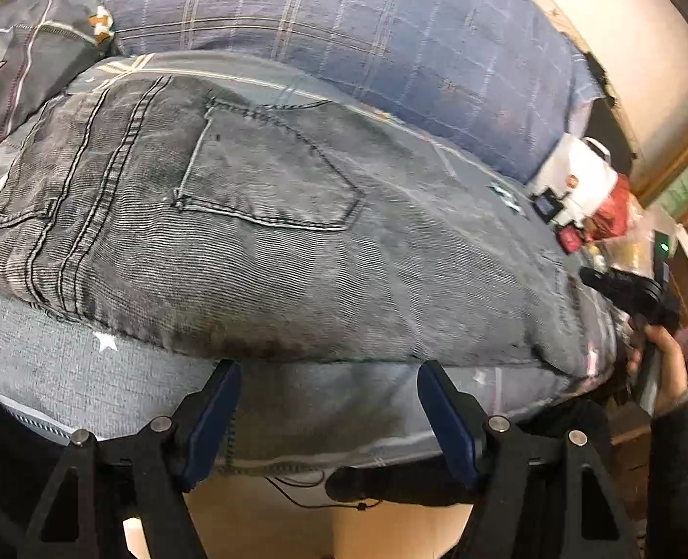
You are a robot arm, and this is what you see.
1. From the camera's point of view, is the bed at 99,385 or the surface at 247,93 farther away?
the surface at 247,93
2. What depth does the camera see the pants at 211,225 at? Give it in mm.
roughly 139 millimeters
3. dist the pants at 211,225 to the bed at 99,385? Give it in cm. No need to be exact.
roughly 10 centimeters
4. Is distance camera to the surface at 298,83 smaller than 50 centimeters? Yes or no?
yes
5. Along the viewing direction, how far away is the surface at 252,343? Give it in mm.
roughly 132 millimeters
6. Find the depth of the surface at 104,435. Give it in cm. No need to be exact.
roughly 9 centimeters
